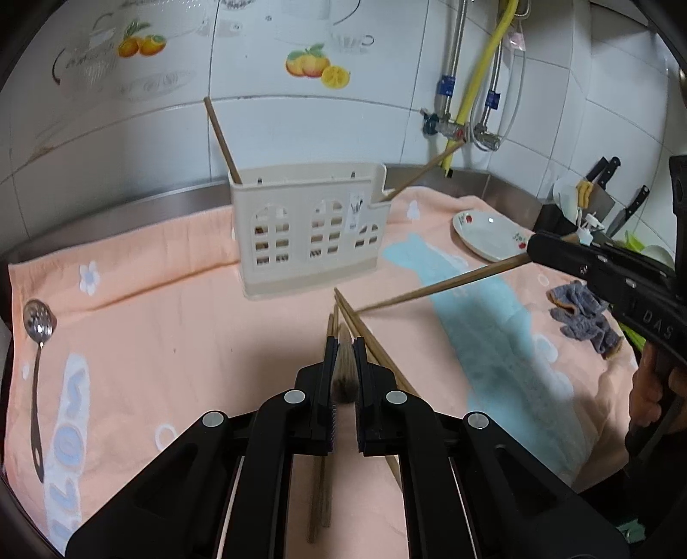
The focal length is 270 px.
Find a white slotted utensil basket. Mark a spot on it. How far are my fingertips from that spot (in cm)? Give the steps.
Where the fingertips would meet: at (345, 347), depth: about 13.1 cm
White slotted utensil basket: at (311, 224), depth: about 27.5 cm
Forward = object depth - fingertip depth = 27.5 - 13.1 = 14.4 cm
Right of the fingertips: about -3.6 cm
Down from the fingertips: about -9.1 cm
Straight-line distance = sqrt(forward^2 + right^2 + down^2) = sqrt(14.4^2 + (-3.6)^2 + (-9.1)^2) = 17.4 cm
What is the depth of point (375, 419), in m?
0.073
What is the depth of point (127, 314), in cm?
24.6
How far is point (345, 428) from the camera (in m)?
0.200
